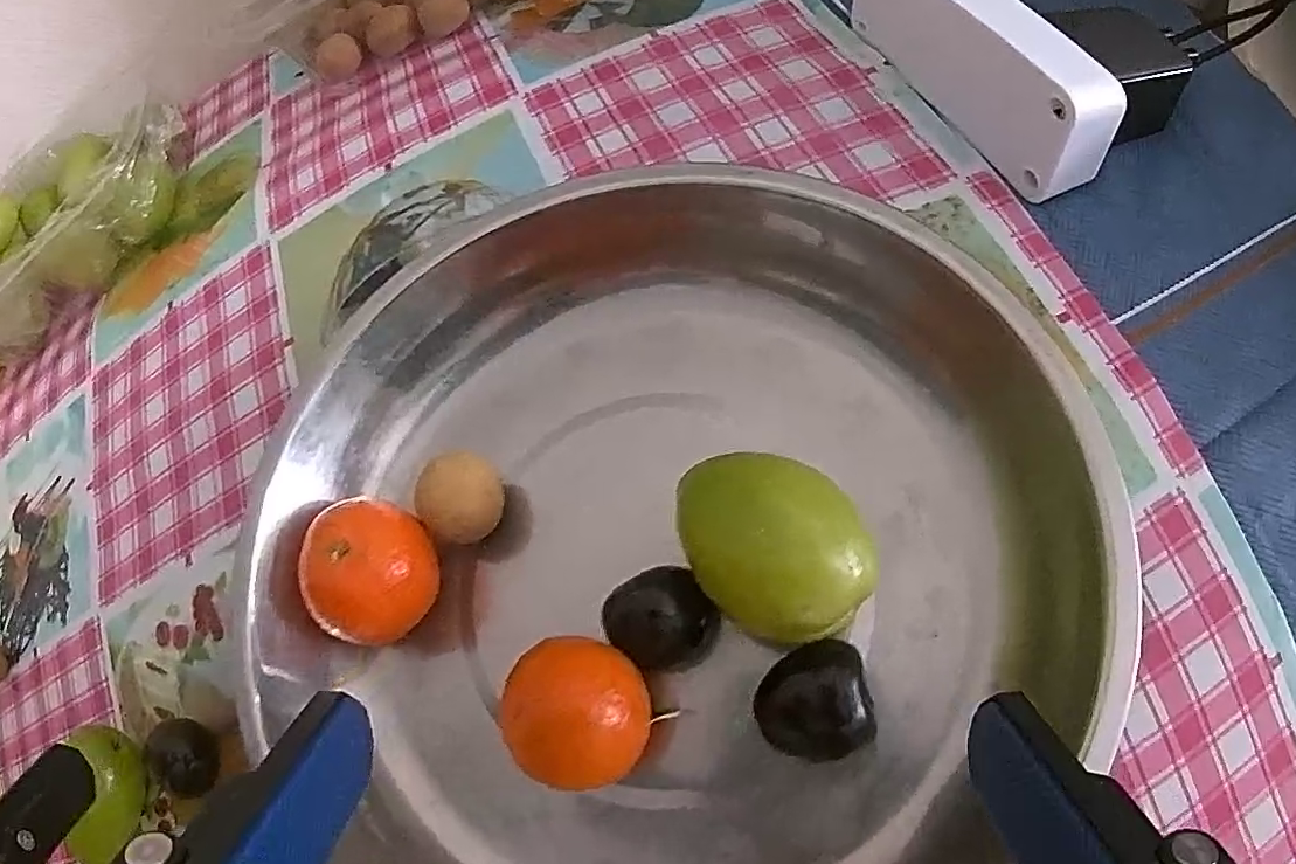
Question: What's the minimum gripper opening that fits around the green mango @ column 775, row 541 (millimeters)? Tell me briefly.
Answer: Something like 39 millimetres.

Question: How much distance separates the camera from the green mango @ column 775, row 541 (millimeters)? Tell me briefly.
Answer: Maybe 153 millimetres.

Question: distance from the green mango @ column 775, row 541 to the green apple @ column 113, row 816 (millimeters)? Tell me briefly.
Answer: Close to 237 millimetres.

